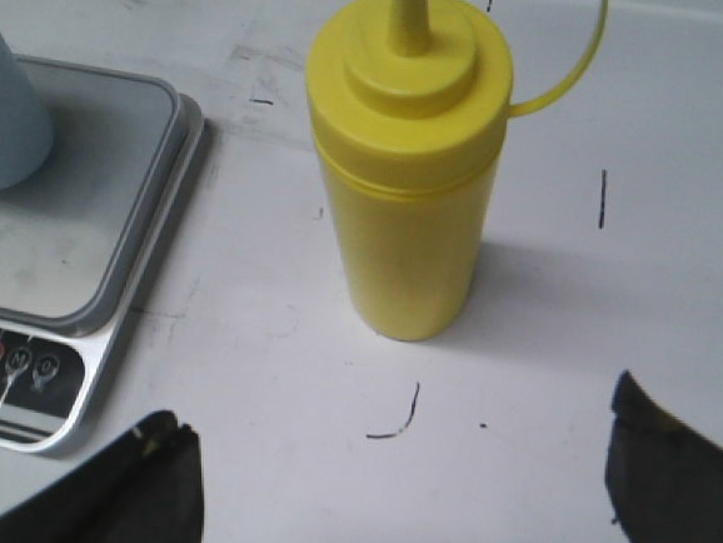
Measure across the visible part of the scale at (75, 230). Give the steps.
Actual span ≈ 20.1 cm
Edges: (38, 451), (115, 72)
Span in the image = √((115 - 38)² + (451 - 72)²) = 387 px
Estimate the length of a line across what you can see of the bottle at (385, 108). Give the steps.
Actual span ≈ 6.4 cm
Edges: (306, 67), (496, 166)
Span in the image = √((496 - 306)² + (166 - 67)²) = 214 px
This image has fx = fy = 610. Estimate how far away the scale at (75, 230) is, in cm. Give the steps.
Distance = focal length · actual span / span in the image = 610 · 20.1 / 387 = 31.7 cm
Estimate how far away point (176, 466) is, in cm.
10.5
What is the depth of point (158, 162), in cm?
32.2
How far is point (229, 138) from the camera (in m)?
0.370
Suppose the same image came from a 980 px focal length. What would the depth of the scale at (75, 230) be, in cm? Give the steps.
Distance = focal length · actual span / span in the image = 980 · 20.1 / 387 = 50.9 cm
